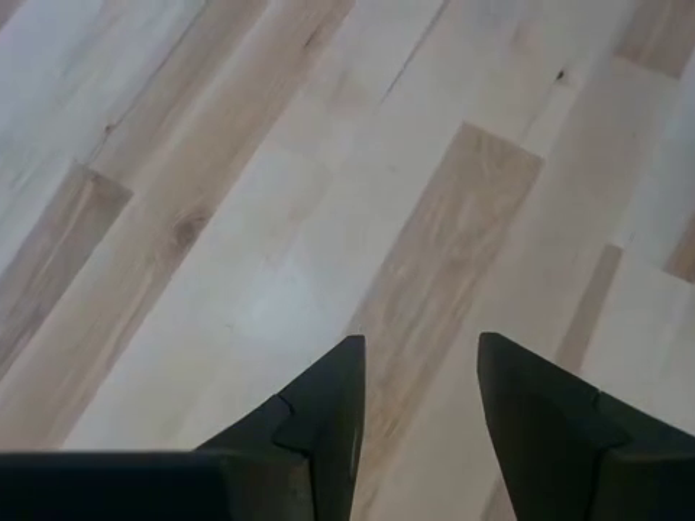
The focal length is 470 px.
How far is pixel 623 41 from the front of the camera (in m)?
0.24

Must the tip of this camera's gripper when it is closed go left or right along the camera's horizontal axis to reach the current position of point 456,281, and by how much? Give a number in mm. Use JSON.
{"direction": "right", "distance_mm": 34}

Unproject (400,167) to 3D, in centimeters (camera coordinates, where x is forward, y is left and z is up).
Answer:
(23.8, -2.7, 4.7)

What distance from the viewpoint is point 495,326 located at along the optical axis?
0.697ft

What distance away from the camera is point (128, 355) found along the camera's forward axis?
0.23 meters

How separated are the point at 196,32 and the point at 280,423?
0.876 feet

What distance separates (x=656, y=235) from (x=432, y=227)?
4.27 inches

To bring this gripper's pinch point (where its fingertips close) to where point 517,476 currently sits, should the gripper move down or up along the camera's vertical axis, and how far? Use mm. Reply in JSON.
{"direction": "down", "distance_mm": 19}

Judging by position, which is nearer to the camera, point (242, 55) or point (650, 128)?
point (650, 128)

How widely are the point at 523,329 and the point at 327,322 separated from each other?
3.58 inches

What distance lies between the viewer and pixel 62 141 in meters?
0.26

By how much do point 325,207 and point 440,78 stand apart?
9.4cm

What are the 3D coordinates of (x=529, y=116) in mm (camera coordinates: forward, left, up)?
(237, -95, 75)

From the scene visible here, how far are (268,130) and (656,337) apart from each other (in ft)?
0.71

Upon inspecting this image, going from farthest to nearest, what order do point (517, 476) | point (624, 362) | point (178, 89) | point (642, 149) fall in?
point (178, 89), point (642, 149), point (624, 362), point (517, 476)

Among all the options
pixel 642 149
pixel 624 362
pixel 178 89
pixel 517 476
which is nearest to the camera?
pixel 517 476

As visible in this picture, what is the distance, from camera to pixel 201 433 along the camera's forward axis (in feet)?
0.71

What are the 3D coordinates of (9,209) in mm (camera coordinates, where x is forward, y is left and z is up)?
(255, 174, 27)

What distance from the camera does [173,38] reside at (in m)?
0.27

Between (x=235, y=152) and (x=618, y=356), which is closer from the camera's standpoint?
(x=618, y=356)

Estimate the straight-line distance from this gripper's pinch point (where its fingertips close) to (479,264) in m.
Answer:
0.12

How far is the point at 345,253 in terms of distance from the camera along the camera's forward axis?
229 mm

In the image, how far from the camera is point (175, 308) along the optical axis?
23.2cm

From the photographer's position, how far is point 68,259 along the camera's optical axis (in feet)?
0.80

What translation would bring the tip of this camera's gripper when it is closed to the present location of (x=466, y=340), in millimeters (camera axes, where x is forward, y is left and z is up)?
(104, -37, -17)

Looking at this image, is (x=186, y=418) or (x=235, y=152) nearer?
(x=186, y=418)

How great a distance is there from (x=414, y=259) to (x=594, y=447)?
0.557 feet
